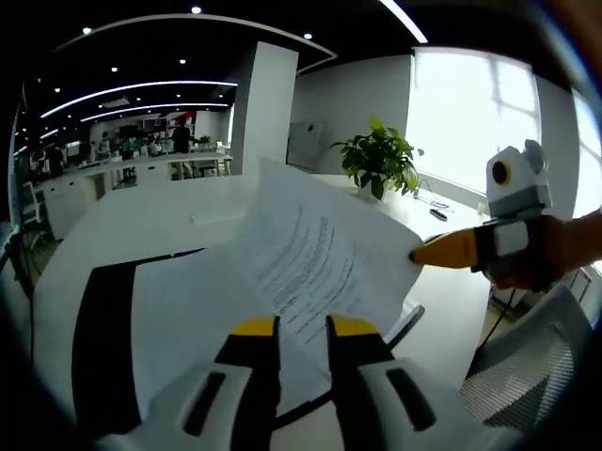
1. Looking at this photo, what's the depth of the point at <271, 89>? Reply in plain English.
The camera is separated from the point at <271, 89> by 2.38 m.
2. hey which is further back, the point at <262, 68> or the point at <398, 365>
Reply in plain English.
From the camera's viewpoint, the farther of the point at <262, 68> and the point at <398, 365> is the point at <262, 68>.
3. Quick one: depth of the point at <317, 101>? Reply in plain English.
The point at <317, 101> appears at a camera distance of 3.14 m.
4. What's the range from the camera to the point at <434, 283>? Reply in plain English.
The range from the camera to the point at <434, 283> is 0.31 m.
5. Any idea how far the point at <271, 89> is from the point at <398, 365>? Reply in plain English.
The real-world distance between the point at <271, 89> and the point at <398, 365> is approximately 3.13 m.
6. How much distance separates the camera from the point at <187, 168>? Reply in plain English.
The distance from the camera to the point at <187, 168> is 3.58 m.
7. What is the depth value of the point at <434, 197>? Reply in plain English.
Seen from the camera, the point at <434, 197> lies at a depth of 1.28 m.
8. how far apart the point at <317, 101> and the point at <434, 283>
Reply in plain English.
The point at <317, 101> and the point at <434, 283> sit about 3.71 m from each other.
